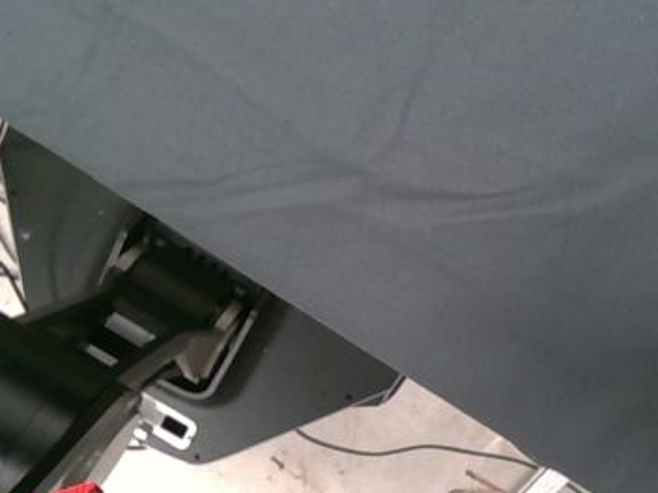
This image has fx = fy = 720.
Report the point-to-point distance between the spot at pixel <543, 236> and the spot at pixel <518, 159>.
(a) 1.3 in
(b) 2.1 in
(a) 1.3 in

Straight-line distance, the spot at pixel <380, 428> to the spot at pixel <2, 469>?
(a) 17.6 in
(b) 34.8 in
(b) 34.8 in

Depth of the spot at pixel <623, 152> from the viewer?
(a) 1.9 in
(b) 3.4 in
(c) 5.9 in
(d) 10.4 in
(d) 10.4 in

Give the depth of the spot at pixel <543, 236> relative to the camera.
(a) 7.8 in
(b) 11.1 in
(b) 11.1 in

